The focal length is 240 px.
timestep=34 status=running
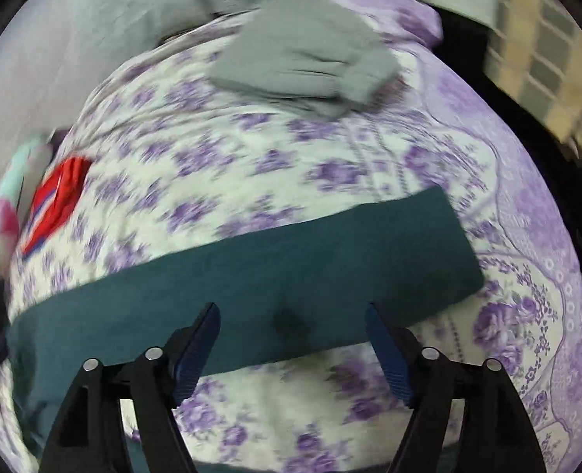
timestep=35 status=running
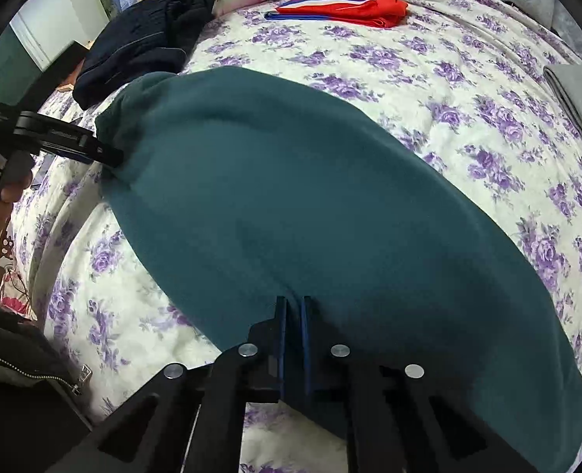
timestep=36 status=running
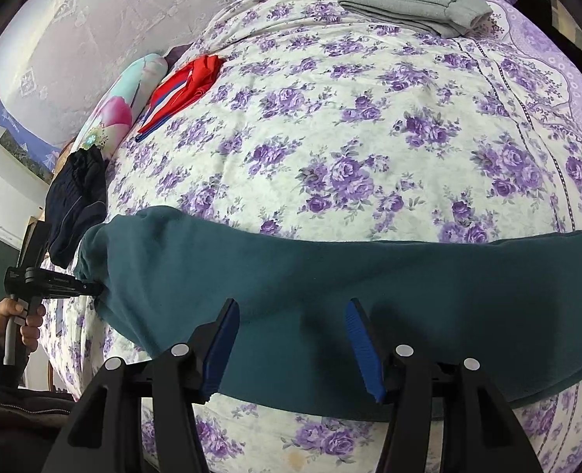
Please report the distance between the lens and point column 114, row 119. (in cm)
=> about 44.4 cm
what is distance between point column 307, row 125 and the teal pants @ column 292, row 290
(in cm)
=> about 17.1 cm
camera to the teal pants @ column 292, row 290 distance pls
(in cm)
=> about 16.9 cm
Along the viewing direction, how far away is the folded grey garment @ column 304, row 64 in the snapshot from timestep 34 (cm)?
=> about 25.1 cm
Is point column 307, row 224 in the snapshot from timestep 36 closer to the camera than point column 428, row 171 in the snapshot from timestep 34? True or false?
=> true
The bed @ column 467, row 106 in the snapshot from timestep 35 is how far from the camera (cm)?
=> about 16.7 cm
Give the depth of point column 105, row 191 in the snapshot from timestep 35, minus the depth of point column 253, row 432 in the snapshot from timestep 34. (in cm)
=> 4.4 cm
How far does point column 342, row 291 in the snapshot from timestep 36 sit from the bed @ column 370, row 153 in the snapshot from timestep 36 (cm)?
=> about 12.1 cm
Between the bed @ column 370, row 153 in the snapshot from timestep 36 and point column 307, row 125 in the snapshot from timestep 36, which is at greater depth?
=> point column 307, row 125 in the snapshot from timestep 36
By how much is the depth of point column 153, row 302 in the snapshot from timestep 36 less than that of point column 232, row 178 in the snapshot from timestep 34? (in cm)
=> 4.7 cm
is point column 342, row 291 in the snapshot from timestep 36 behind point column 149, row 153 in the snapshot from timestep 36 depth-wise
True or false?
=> false
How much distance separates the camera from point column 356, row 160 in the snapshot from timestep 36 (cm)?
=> about 19.7 cm
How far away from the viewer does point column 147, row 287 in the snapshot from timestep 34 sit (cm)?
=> about 19.5 cm
